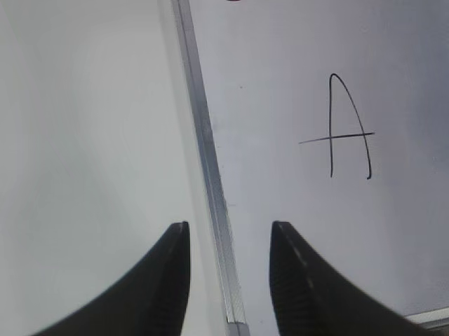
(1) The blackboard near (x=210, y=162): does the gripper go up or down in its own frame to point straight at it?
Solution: down
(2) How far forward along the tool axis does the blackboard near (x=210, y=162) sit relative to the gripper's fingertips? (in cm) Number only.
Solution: 25.4
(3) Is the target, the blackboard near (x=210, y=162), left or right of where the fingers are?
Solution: left
